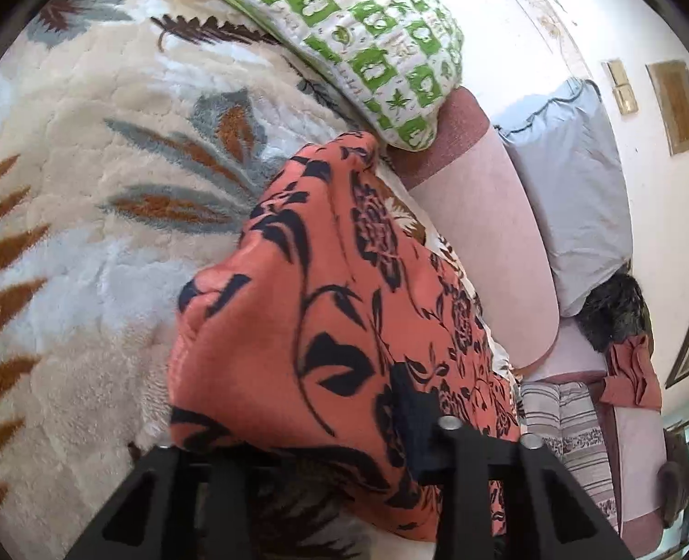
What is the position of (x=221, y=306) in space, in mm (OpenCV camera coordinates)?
(-31, 6, 67)

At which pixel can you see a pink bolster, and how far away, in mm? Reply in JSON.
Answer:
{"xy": [485, 239], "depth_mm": 478}

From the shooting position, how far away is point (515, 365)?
672 mm

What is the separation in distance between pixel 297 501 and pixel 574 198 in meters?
0.770

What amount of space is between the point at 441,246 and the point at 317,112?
0.276m

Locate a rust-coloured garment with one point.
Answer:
(632, 372)

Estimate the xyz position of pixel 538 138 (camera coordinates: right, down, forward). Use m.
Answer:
(0.417, -0.316, 0.449)

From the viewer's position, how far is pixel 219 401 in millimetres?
60

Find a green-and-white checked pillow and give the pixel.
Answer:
(375,42)

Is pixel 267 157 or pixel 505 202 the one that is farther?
pixel 505 202

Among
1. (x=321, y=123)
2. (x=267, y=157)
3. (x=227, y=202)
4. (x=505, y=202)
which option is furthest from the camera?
(x=505, y=202)

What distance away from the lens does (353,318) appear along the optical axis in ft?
0.323

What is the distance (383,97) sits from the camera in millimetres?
253

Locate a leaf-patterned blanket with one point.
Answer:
(72, 175)

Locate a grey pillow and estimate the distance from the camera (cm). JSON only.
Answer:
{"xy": [573, 184], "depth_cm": 48.0}

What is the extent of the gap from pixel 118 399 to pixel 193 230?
75 mm

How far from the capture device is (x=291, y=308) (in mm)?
82

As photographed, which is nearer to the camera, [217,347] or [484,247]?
[217,347]

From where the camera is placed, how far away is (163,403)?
74 millimetres

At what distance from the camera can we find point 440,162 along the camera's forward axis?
0.413 metres

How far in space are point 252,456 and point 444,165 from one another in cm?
46.3

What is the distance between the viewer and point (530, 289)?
21.59 inches
